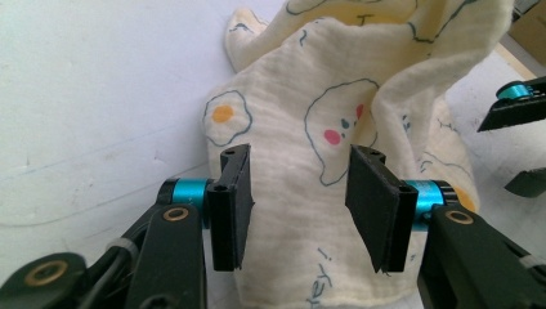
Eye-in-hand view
Report the depth value at the cream cloth at column 335, row 147. In centimetres, please. Just the number.
Answer:
14
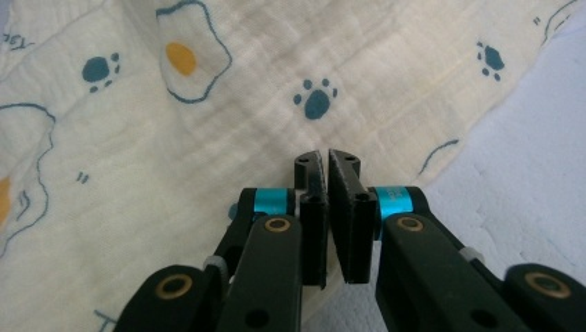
Report the depth value at the cloth at column 228, row 118. In centimetres, please. Just the number.
Answer:
11
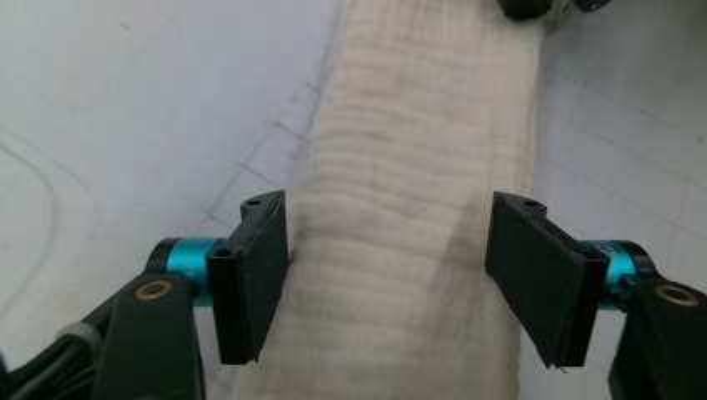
Report the depth value at the cloth at column 417, row 107. In centimetres, please. Just the number.
Answer:
11
